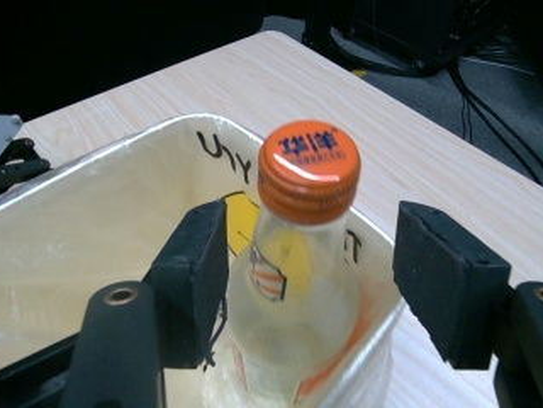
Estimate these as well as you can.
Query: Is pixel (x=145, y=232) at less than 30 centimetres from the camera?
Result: yes
